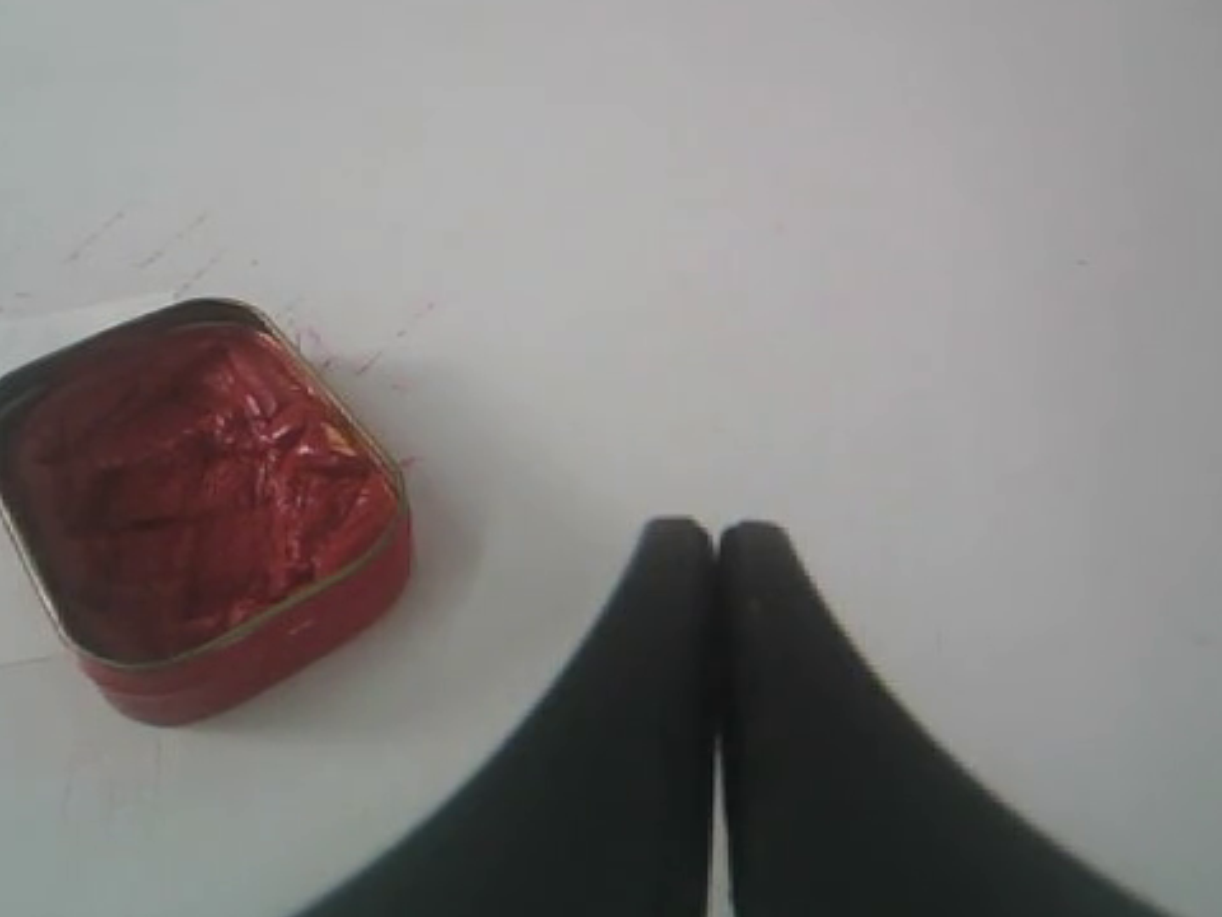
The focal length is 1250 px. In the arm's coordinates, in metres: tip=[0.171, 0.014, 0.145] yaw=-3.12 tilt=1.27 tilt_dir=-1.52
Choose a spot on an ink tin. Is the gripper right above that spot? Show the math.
Ink tin: at (176, 503)
Where the gripper would land: below the picture
Error right in the picture: about -0.137 m
Error up in the picture: about 0.138 m
Picture right, in the arm's axes = (cos(yaw), sin(yaw)) = (cos(-3.12), sin(-3.12)) = (-1.000, -0.022)
Picture up, in the arm's axes = (-sin(yaw), cos(yaw)) = (0.022, -1.000)
Move = error right * picture right + error up * picture up = -0.137 * (-1.000, -0.022) + 0.138 * (0.022, -1.000) = (0.140, -0.135) m
Goal = tip + move = (0.171, 0.014) + (0.140, -0.135) = (0.311, -0.121) m
Distance to move = sqrt(0.140^2 + (-0.135)^2) = 0.194 m
Lined up (within 0.02 m)? 0.194 >= 0.02, so no
